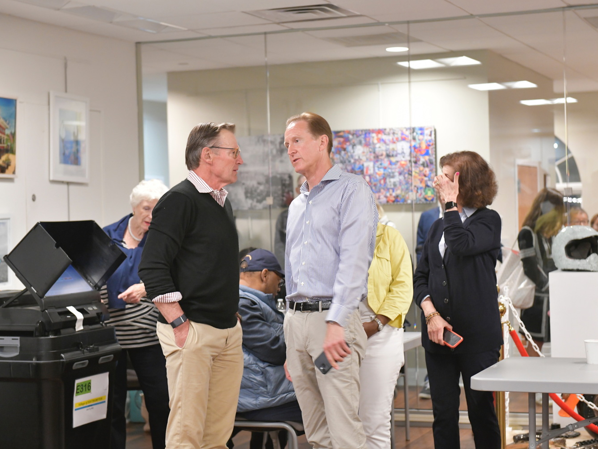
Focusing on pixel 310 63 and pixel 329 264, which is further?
pixel 310 63

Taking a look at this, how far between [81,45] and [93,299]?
2640 millimetres

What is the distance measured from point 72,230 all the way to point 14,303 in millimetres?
398

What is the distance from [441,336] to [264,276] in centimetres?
94

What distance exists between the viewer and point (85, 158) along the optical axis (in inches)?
215

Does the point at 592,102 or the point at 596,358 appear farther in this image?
the point at 592,102

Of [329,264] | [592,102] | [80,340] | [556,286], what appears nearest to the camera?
[329,264]

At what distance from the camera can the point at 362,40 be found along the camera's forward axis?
5.39 meters

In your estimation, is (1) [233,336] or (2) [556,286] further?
(2) [556,286]

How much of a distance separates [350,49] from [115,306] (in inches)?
106

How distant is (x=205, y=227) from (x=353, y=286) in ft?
1.93

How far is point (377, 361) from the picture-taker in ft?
10.9

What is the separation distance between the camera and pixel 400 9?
16.1ft

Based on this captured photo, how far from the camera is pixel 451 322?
2984mm

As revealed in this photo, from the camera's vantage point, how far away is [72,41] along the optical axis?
5.37 meters

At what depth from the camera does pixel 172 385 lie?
268 centimetres

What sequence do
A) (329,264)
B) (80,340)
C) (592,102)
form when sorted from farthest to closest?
(592,102), (80,340), (329,264)

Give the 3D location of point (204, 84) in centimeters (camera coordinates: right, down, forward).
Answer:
(-74, -110, 593)

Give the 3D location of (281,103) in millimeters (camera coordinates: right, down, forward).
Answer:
(-135, -906, 5703)

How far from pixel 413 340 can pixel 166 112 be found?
2932 millimetres

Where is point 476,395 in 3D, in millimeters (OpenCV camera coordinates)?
(683, 658, 2913)

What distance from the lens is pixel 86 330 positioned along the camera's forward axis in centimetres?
330

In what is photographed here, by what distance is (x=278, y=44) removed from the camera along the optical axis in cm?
563
